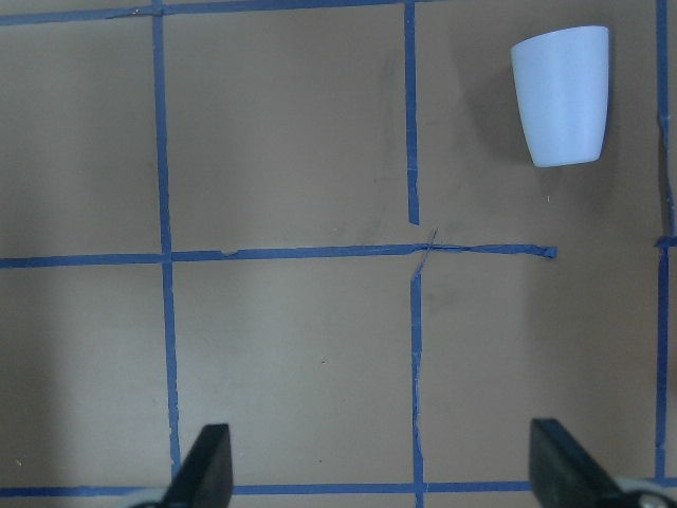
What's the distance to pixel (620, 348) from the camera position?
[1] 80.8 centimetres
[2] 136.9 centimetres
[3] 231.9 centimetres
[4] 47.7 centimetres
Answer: [4]
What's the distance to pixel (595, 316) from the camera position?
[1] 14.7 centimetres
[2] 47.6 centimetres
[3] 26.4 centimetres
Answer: [2]
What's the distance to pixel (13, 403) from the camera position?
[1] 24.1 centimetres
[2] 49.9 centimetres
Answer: [2]
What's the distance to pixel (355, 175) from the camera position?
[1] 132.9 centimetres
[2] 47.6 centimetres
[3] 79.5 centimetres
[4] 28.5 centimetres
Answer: [2]
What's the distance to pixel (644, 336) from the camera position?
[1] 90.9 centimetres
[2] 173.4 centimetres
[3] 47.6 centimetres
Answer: [3]
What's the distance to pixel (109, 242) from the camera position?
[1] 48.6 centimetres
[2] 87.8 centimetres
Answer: [1]
